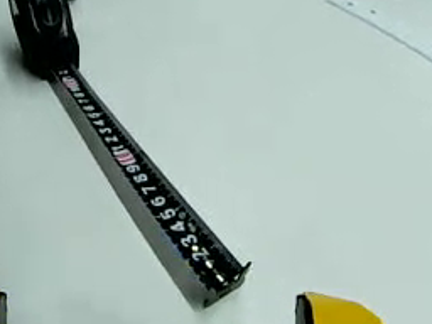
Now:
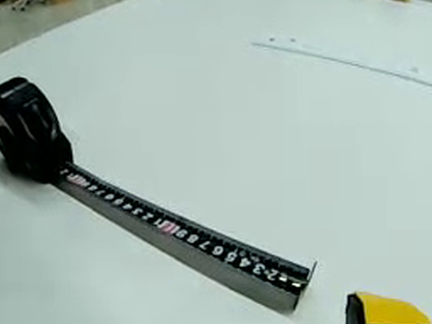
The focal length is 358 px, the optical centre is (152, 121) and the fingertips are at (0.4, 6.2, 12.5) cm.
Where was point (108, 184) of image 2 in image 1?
[95, 96]
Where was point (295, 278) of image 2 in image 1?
[221, 270]
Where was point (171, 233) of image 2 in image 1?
[122, 165]
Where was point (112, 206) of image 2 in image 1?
[86, 118]
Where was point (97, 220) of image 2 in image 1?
[68, 128]
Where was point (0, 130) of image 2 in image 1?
[15, 17]
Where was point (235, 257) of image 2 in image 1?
[172, 216]
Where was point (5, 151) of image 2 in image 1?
[19, 38]
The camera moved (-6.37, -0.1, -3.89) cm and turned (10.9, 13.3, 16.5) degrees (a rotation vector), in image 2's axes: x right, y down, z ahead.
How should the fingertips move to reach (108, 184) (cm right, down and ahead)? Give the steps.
Same point in image 1: (95, 96)
Lens distortion: small
Without the rotation = (95, 96) rotated by (-10.9, -13.3, -16.5) degrees = (10, 196)
Disparity in x = 10 − 108 = -98 px
Pixels from centre = 10 − 152 = -142 px
Depth = (focal length × move right − pixels from centre × move ahead) ÷ disparity = (358 × (-6.37) − (-142) × (-3.89)) ÷ (-98) = (-2280.46 − 552.38) ÷ (-98) = -2832.84 ÷ (-98) = 28.9 cm
Right of the camera = (x − centre x) × depth ÷ focal length = (108 − 152) × 28.9 ÷ 358 = -3.6 cm
Down from the camera = (y − centre y) × depth ÷ focal length = (184 − 121) × 28.9 ÷ 358 = 5.1 cm
Offset = (right, down, depth) − fingertips = (-3.6, 5.1, 28.9) − (0.4, 6.2, 12.5) = (-4.0, -1.1, 16.4) cm
Would the fingertips close on that exact spot? no
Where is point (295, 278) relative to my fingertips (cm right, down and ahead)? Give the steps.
Same point in image 1: (221, 270)
Lens distortion: too large to triangulate
Estimated depth ≈ 18.3 cm
Right of the camera ≈ 8.4 cm
Down from the camera ≈ 9.1 cm
Offset = (right, down, depth) − fingertips = (8.4, 9.1, 18.3) − (0.4, 6.2, 12.5) = (8.0, 2.9, 5.8) cm
Would the fingertips close on that exact spot? no
